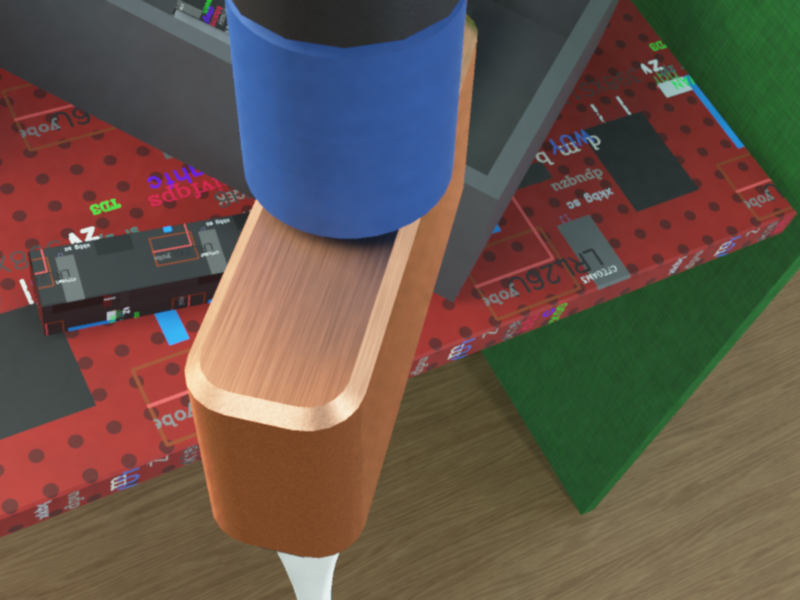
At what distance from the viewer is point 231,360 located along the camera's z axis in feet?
0.776

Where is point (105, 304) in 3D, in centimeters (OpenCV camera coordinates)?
(-18.5, 0.3, 75.7)

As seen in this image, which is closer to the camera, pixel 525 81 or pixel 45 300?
pixel 45 300

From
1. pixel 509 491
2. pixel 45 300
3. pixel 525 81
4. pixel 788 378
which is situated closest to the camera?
pixel 45 300

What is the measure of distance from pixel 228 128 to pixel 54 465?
0.810 feet

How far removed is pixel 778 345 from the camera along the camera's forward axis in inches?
66.49

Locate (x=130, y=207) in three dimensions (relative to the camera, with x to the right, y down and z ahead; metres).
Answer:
(-0.185, -0.063, 0.829)

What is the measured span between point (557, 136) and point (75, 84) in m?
0.363

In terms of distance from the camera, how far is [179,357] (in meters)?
0.775

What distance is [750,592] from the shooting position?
147.9 centimetres

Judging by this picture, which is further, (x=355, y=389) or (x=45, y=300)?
(x=45, y=300)

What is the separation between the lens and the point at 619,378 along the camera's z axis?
1.315 m

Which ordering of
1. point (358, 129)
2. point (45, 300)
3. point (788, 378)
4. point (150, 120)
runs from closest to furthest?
1. point (358, 129)
2. point (45, 300)
3. point (150, 120)
4. point (788, 378)

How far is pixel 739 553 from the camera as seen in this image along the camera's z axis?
150.4 cm

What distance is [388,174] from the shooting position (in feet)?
0.789

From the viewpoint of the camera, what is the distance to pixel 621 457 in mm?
1363

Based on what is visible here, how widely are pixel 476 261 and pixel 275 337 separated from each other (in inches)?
24.71

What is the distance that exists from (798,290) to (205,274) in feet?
3.951

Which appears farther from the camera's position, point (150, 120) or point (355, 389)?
point (150, 120)

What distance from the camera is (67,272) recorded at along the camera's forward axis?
2.462 ft

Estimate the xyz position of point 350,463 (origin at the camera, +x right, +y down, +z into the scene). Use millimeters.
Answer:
(-10, 33, 247)

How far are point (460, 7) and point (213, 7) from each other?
64.7cm

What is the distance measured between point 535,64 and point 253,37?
2.557 feet
